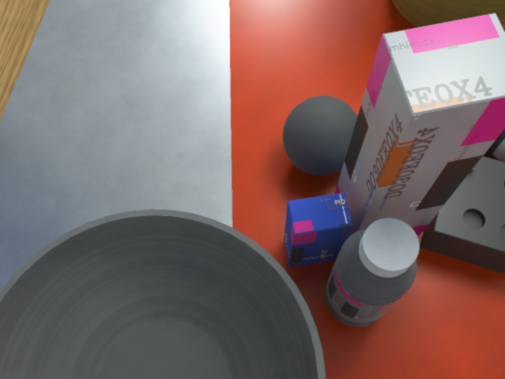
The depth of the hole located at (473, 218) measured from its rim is 0.6 cm.
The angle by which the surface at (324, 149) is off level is 49 deg.
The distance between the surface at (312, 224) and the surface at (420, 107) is 11.9 cm.
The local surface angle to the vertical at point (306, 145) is 38 deg.
